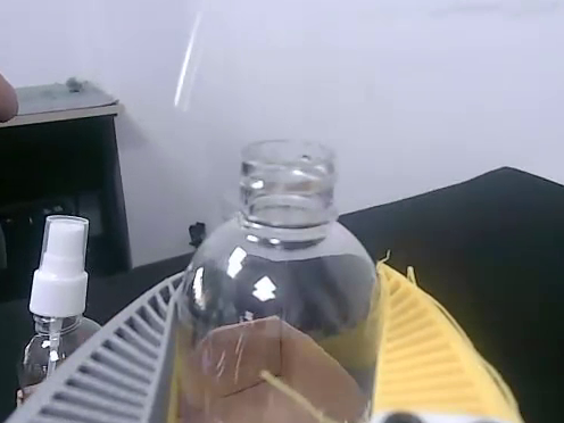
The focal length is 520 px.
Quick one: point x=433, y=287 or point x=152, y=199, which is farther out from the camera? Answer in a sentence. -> Between point x=433, y=287 and point x=152, y=199, the one that lies farther from the camera is point x=152, y=199.
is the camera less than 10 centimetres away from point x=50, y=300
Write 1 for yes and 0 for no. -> 0
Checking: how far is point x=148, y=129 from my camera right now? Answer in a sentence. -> Point x=148, y=129 lies at roughly 184 centimetres from the camera.
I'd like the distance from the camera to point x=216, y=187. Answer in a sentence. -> The depth of point x=216, y=187 is 168 centimetres.
